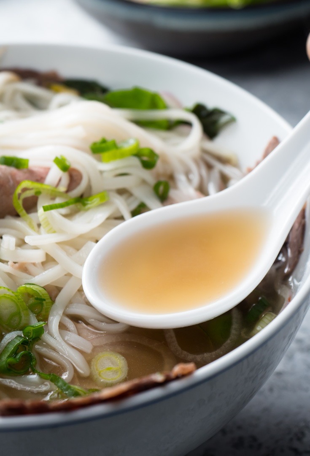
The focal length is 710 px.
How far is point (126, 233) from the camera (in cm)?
24.8
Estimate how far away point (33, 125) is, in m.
0.286
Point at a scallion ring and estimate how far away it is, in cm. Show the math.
Position in the image: (80, 202)
Opposite edges: (42, 209), (108, 198)
Size in the image = sqrt((108 - 42)^2 + (209 - 198)^2) = 67 px
Physical size: about 2.5 cm
Depth = focal length * physical size / size in the image = 710 * 2.5 / 67 = 26.5 cm
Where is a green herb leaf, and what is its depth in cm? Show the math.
Position in the image: (135, 99)
Opposite edges: (104, 97), (164, 101)
Size in the image = sqrt((164 - 104)^2 + (101 - 97)^2) = 60 px
Physical size: about 2.7 cm
Depth = focal length * physical size / size in the image = 710 * 2.7 / 60 = 32.0 cm
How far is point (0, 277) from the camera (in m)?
0.236
